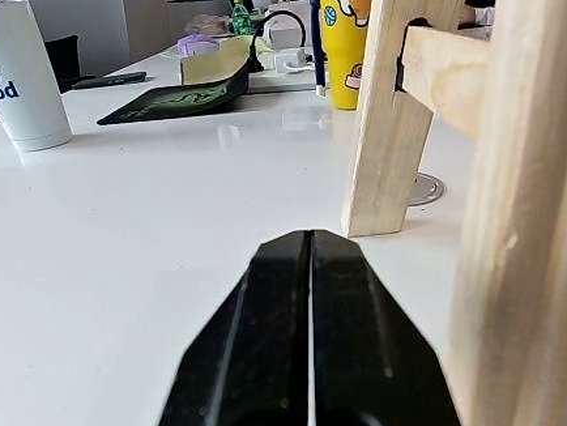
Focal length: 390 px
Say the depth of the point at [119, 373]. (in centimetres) about 17.3 centimetres
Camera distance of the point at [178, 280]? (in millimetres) about 227 millimetres
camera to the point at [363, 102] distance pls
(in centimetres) about 18.8 centimetres
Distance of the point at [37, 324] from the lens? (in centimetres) about 21.0 centimetres
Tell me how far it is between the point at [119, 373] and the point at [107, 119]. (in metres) about 0.532 metres
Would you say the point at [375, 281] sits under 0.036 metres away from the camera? no
